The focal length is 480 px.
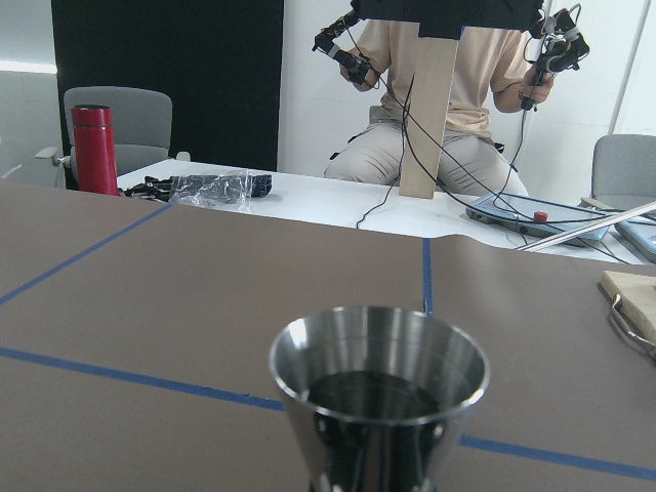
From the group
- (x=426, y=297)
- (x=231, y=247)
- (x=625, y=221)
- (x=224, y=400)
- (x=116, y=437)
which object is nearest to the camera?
(x=116, y=437)

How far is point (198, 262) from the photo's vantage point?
564mm

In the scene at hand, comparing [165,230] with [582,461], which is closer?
[582,461]

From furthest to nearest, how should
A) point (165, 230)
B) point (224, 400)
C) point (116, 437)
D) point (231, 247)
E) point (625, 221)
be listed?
point (625, 221) > point (165, 230) > point (231, 247) > point (224, 400) > point (116, 437)

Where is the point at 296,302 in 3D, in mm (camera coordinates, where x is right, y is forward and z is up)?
(-33, 493, -56)

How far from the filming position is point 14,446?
29.8cm

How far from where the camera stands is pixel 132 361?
1.267ft

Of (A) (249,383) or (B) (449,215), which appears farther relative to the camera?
(B) (449,215)

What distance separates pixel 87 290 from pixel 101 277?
0.100 ft

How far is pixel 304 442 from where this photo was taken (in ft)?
0.760

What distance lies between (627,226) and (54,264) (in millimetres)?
1139

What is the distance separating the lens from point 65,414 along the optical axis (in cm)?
32.7

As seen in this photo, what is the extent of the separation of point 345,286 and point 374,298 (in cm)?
3.9

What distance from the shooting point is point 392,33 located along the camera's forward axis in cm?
172.3

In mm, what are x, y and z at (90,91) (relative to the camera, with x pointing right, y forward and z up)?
(-1032, 2065, 682)

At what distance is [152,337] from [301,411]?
24.1cm

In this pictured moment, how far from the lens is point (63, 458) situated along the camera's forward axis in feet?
0.960

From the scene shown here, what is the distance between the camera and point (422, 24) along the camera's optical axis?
3.745 feet

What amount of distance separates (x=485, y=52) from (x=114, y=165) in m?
1.250

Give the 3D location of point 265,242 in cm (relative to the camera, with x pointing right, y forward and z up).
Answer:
(-8.4, 63.9, 0.8)

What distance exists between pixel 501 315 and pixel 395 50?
1460 mm

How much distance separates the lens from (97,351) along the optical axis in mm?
394

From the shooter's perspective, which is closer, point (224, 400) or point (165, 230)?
point (224, 400)
